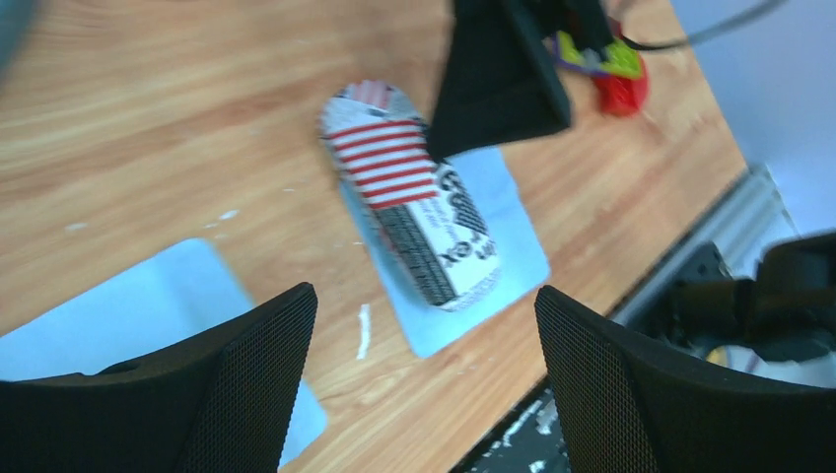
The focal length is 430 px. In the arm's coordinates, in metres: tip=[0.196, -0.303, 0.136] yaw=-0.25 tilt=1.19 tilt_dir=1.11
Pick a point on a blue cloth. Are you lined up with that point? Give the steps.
Blue cloth: at (434, 327)
Going straight down, the gripper lands at: (326, 317)
Error right in the picture: about 0.076 m
Error up in the picture: about -0.002 m
Picture right, in the arm's axes = (cos(yaw), sin(yaw)) = (cos(-0.25), sin(-0.25)) = (0.969, -0.247)
Picture up, in the arm's axes = (-sin(yaw), cos(yaw)) = (0.247, 0.969)
Move = error right * picture right + error up * picture up = 0.076 * (0.969, -0.247) + (-0.002) * (0.247, 0.969) = (0.073, -0.021) m
Goal = tip + move = (0.196, -0.303) + (0.073, -0.021) = (0.269, -0.324) m
Length of the move = sqrt(0.073^2 + (-0.021)^2) = 0.076 m
Lined up (within 0.02 m)? 0.076 >= 0.02, so no
